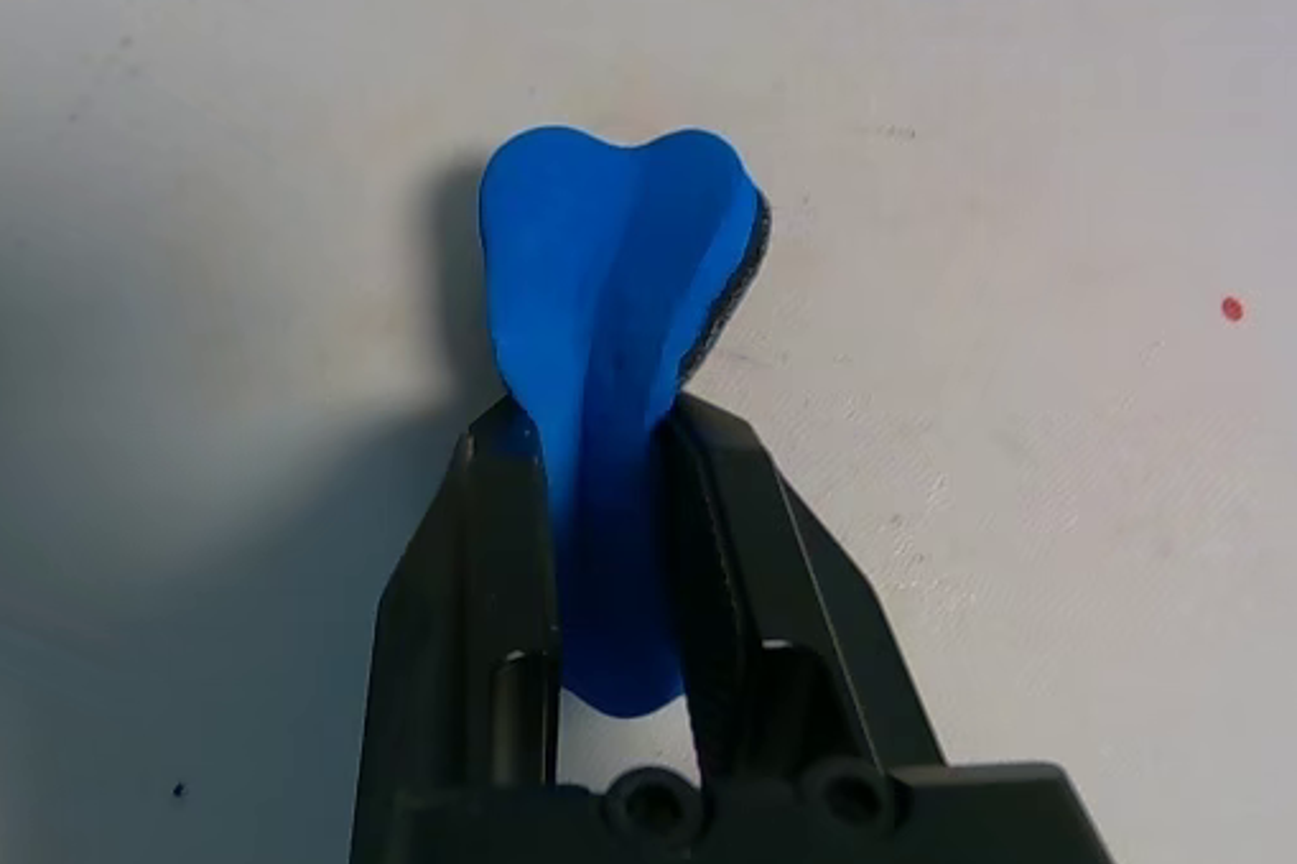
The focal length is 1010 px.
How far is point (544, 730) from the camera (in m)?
0.084
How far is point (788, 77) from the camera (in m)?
0.167
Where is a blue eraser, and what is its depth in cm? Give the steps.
Position in the image: (615, 304)
Edges: (625, 146), (625, 717)
Apparent span = 717 - 146 = 571 px
Real span ≈ 7.5 cm
Depth = focal length × real span / apparent span = 1010 × 7.5 / 571 = 13.3 cm
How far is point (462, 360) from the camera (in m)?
0.156
